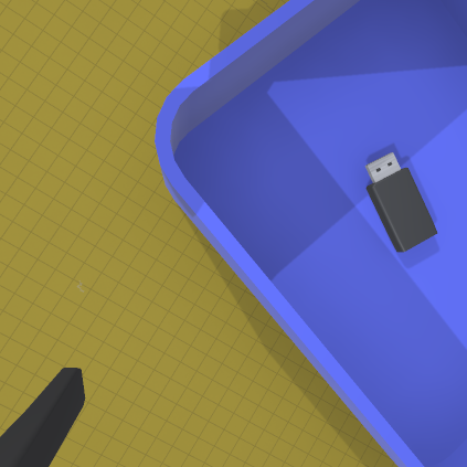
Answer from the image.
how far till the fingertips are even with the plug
about 104 millimeters

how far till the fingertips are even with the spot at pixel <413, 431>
about 81 millimeters

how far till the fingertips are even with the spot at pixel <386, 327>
about 94 millimeters

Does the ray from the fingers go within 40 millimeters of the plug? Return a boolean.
false

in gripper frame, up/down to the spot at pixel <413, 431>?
down 87 millimeters

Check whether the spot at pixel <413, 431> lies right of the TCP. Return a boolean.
true

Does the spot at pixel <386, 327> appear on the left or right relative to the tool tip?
right

